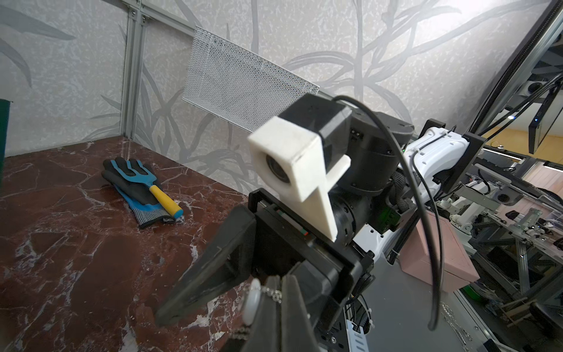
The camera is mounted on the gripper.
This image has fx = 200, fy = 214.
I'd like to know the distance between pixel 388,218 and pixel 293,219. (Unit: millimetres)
132 mm or so.
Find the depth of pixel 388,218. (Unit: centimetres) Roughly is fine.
Depth: 22 cm.
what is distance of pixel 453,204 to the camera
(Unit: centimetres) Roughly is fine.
About 106 cm.
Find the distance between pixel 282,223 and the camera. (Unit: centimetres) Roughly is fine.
That's 15 cm.
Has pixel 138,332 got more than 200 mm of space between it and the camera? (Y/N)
Y
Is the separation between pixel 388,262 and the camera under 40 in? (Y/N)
Y
